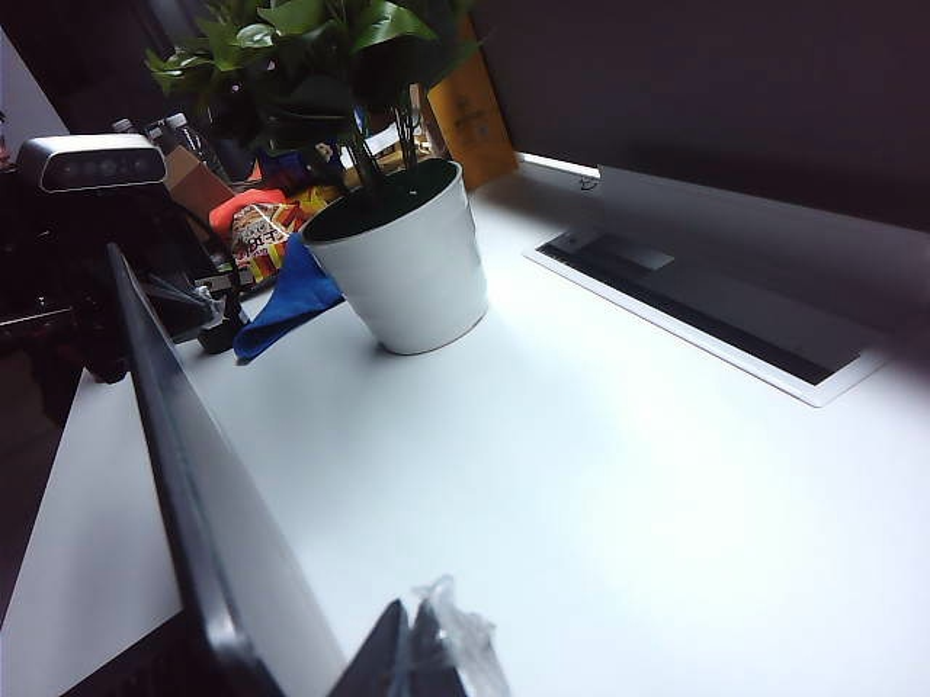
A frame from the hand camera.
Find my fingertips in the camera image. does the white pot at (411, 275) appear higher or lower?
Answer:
Higher
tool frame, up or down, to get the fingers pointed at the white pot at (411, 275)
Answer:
Down
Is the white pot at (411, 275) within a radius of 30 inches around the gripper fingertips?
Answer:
Yes
